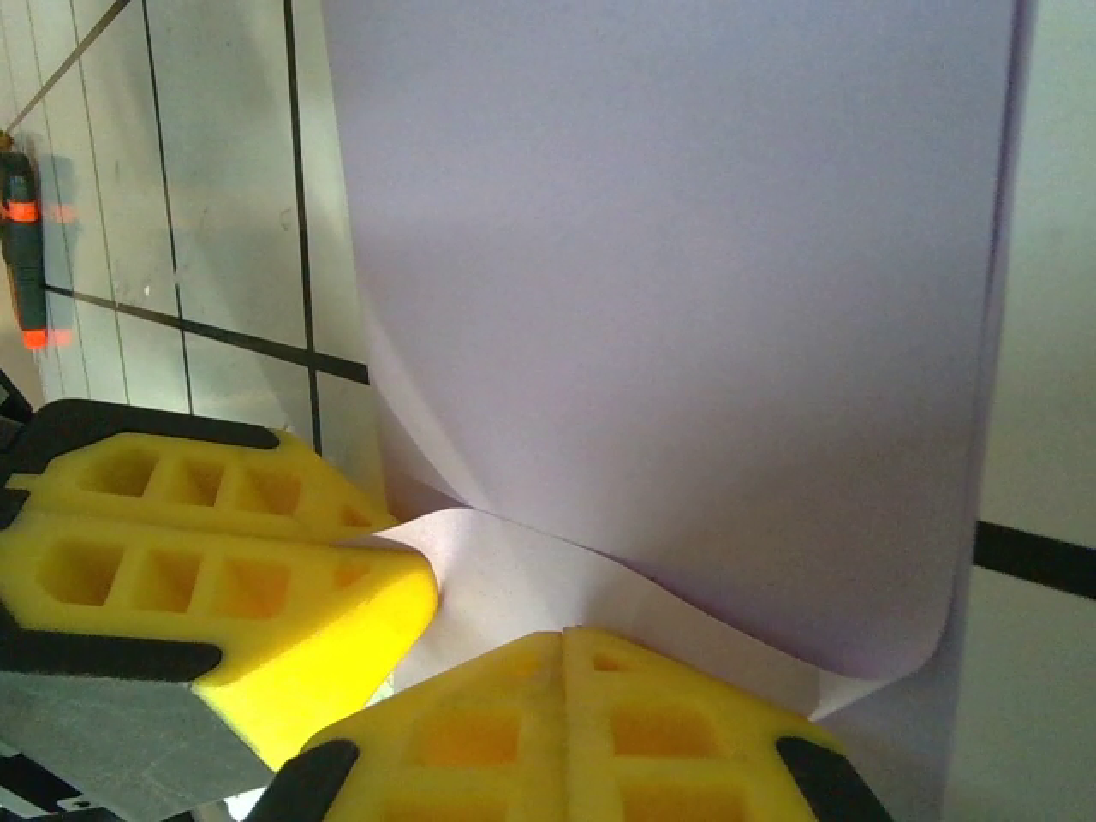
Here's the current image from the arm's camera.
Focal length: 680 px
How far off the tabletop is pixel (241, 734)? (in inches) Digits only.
1.4
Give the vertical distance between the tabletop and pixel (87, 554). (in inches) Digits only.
1.9
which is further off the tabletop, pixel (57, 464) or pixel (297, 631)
pixel (57, 464)
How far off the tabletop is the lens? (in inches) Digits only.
2.5
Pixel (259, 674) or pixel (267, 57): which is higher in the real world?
pixel (259, 674)
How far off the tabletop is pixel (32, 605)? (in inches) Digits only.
2.3
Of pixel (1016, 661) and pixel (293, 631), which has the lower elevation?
pixel (1016, 661)
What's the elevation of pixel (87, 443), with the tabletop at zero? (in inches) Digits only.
1.8
